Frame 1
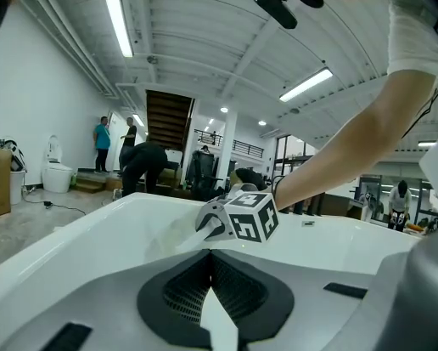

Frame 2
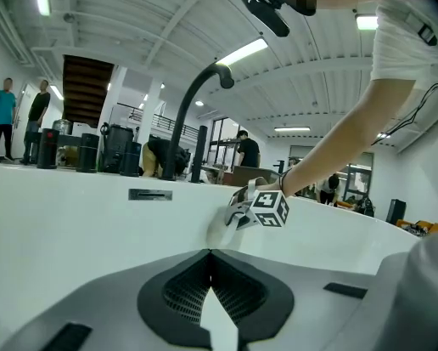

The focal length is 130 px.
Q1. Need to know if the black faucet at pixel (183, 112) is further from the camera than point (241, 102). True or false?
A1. false

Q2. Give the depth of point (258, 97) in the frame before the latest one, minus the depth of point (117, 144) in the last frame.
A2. 0.67 meters

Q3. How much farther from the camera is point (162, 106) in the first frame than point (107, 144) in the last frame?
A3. 1.17 meters

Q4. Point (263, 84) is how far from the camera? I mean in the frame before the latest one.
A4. ~2.36 meters

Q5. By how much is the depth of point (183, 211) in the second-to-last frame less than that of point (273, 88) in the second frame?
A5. 2.25 meters

